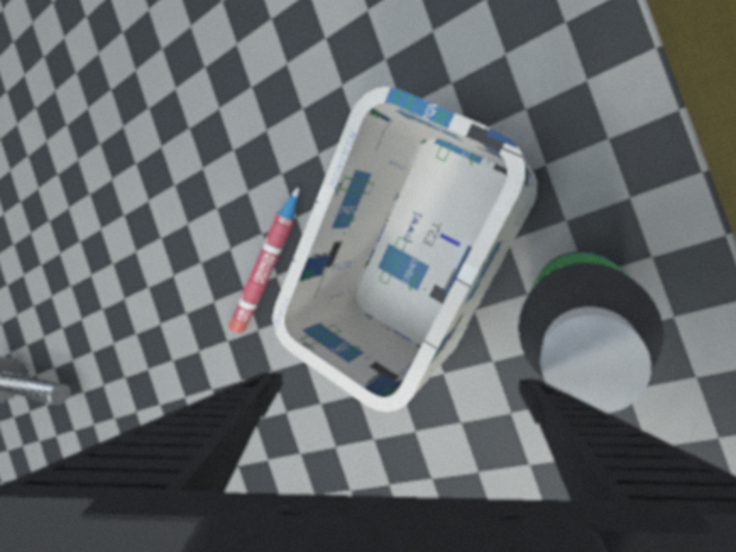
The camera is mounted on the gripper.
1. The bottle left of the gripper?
Nope.
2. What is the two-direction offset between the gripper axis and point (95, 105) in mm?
Slide 286 mm left and 118 mm up.
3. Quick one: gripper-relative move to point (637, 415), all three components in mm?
The fingertips need to go 138 mm right, 79 mm down and 101 mm forward.
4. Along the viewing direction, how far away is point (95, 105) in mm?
Maybe 381 mm.
